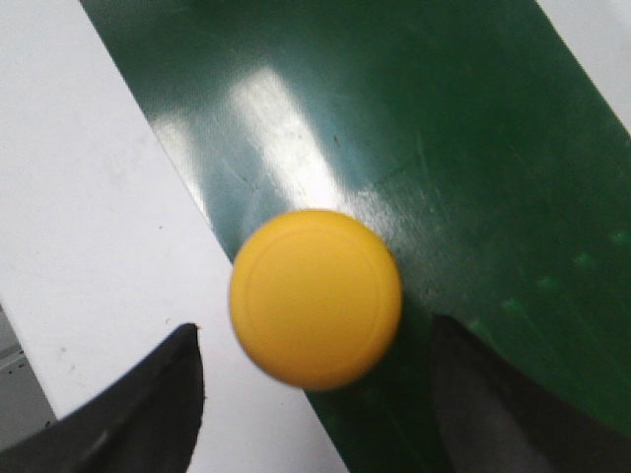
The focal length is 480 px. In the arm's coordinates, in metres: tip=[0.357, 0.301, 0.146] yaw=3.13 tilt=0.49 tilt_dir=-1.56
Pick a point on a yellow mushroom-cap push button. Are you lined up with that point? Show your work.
Yellow mushroom-cap push button: pixel (315, 297)
Going straight down, the gripper lands at: (324, 358)
Error right in the picture ≈ -0.002 m
Error up in the picture ≈ 0.015 m
Picture right, in the arm's axes = (cos(yaw), sin(yaw)) = (cos(3.13), sin(3.13)) = (-1.000, 0.012)
Picture up, in the arm's axes = (-sin(yaw), cos(yaw)) = (-0.012, -1.000)
Move = error right * picture right + error up * picture up = -0.002 * (-1.000, 0.012) + 0.015 * (-0.012, -1.000) = (0.002, -0.015) m
Target = tip + move = (0.357, 0.301) + (0.002, -0.015) = (0.359, 0.286) m
Length of the move = sqrt(0.002^2 + (-0.015)^2) = 0.015 m
Lined up (within 0.02 m)? 0.015 < 0.02, so yes
